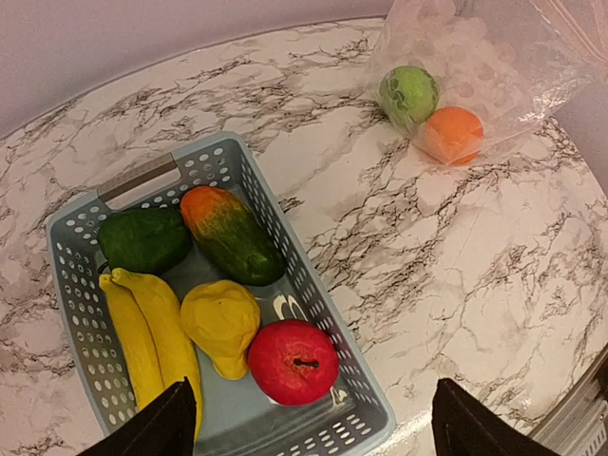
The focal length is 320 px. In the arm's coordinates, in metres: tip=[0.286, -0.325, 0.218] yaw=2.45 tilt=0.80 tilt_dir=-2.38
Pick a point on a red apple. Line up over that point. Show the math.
Red apple: at (294, 363)
Going straight down, the gripper lands at: (291, 373)
Gap right in the image ≈ 0.003 m
Gap up in the image ≈ 0.008 m
Image right, in the arm's axes = (cos(yaw), sin(yaw)) = (cos(2.45), sin(2.45)) = (-0.770, 0.638)
Image up, in the arm's axes = (-sin(yaw), cos(yaw)) = (-0.638, -0.770)
Move = gap right × image right + gap up × image up = 0.003 × (-0.770, 0.638) + 0.008 × (-0.638, -0.770) = (-0.007, -0.004) m
Goal = tip + move = (0.286, -0.325) + (-0.007, -0.004) = (0.279, -0.329) m
Length of the move = √((-0.007)² + (-0.004)²) = 0.008 m
Already lined up (within 0.02 m)? 0.008 < 0.02, so yes
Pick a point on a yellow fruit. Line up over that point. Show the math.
Yellow fruit: at (220, 311)
Going straight down, the gripper lands at: (291, 373)
Gap right in the image ≈ -0.055 m
Gap up in the image ≈ 0.047 m
Image right, in the arm's axes = (cos(yaw), sin(yaw)) = (cos(2.45), sin(2.45)) = (-0.770, 0.638)
Image up, in the arm's axes = (-sin(yaw), cos(yaw)) = (-0.638, -0.770)
Move = gap right × image right + gap up × image up = -0.055 × (-0.770, 0.638) + 0.047 × (-0.638, -0.770) = (0.012, -0.071) m
Goal = tip + move = (0.286, -0.325) + (0.012, -0.071) = (0.298, -0.396) m
Length of the move = √(0.012² + (-0.071)²) = 0.072 m
Already lined up (within 0.02 m)? 0.072 ≥ 0.02, so no
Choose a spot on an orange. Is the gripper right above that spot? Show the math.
Orange: at (452, 135)
Going straight down, the gripper lands at: (291, 373)
Gap right in the image ≈ 0.182 m
Gap up in the image ≈ 0.239 m
Image right, in the arm's axes = (cos(yaw), sin(yaw)) = (cos(2.45), sin(2.45)) = (-0.770, 0.638)
Image up, in the arm's axes = (-sin(yaw), cos(yaw)) = (-0.638, -0.770)
Move = gap right × image right + gap up × image up = 0.182 × (-0.770, 0.638) + 0.239 × (-0.638, -0.770) = (-0.293, -0.068) m
Goal = tip + move = (0.286, -0.325) + (-0.293, -0.068) = (-0.007, -0.393) m
Length of the move = √((-0.293)² + (-0.068)²) = 0.301 m
Lined up (within 0.02 m)? 0.301 ≥ 0.02, so no
